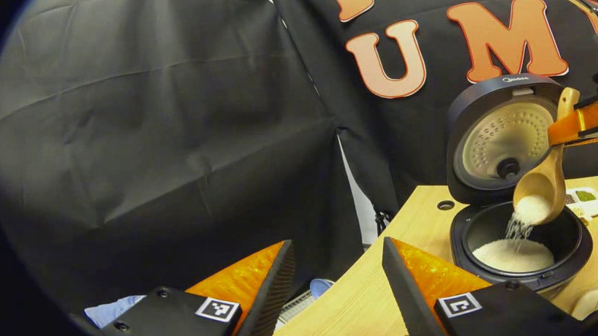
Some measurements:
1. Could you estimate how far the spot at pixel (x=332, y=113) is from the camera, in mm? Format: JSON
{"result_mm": 1104}
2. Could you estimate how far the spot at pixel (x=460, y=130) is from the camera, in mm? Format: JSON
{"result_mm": 261}
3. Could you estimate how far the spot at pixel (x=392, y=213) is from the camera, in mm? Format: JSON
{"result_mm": 1255}
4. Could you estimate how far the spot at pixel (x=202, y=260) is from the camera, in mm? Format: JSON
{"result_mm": 655}
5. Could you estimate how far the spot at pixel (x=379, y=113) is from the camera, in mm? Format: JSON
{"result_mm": 955}
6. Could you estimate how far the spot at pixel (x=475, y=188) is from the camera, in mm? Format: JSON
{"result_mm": 327}
